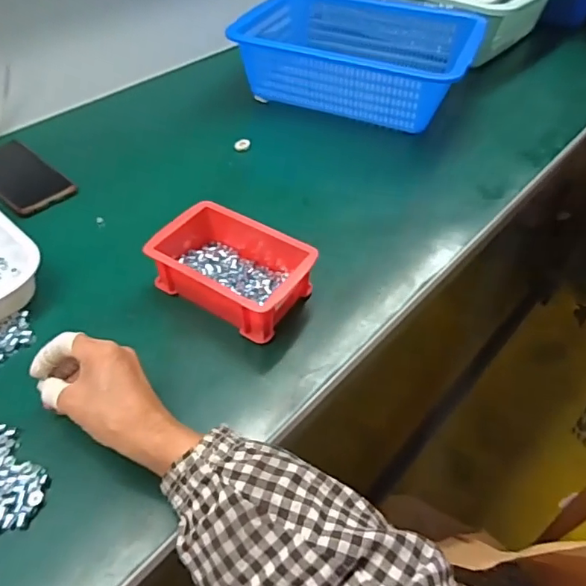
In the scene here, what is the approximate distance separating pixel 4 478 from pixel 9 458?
1.7cm

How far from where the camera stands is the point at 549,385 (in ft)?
4.80

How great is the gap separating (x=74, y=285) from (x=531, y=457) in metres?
1.20

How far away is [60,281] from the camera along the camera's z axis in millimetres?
536

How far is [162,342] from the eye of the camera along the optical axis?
19.45 inches

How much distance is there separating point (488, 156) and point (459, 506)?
0.86m

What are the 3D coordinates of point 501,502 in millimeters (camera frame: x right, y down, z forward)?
(480, 483, 1226)

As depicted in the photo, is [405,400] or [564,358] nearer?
[405,400]

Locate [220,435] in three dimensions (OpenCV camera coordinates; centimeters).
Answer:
(-5.1, 10.0, 36.6)

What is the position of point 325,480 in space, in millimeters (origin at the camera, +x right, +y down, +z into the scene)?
(21, 124, 349)

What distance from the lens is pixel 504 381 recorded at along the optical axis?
145.1cm

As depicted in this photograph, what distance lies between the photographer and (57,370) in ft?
1.39

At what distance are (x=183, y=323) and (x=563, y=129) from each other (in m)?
0.68

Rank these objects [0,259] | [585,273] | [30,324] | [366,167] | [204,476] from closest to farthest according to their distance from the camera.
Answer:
[204,476] → [30,324] → [0,259] → [366,167] → [585,273]

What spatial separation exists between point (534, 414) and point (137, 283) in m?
1.23

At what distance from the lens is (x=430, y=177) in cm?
70.9

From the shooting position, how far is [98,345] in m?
0.39

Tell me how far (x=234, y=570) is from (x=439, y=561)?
12.3cm

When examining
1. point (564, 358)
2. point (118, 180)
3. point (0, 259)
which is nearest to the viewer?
point (0, 259)

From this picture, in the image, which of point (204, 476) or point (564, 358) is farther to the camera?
point (564, 358)

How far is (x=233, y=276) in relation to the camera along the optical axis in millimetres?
523

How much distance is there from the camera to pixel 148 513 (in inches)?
17.16
